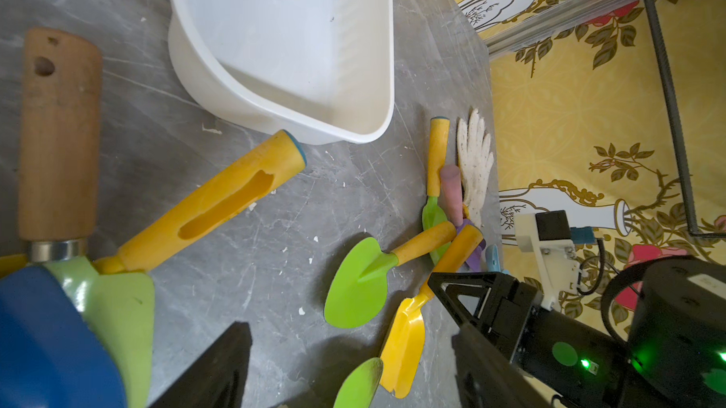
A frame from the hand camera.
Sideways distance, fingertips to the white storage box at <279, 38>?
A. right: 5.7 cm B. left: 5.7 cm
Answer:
B. left: 5.7 cm
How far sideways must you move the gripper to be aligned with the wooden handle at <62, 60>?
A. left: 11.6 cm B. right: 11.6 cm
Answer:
A. left: 11.6 cm
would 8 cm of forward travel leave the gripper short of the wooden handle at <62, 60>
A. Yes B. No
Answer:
B. No
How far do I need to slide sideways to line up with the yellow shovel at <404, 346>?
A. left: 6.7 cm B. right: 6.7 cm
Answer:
B. right: 6.7 cm
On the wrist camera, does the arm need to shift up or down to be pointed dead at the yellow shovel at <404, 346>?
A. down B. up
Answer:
A. down
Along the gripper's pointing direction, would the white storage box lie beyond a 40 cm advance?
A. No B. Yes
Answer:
A. No
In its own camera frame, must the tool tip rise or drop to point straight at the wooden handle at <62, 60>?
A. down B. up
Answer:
B. up
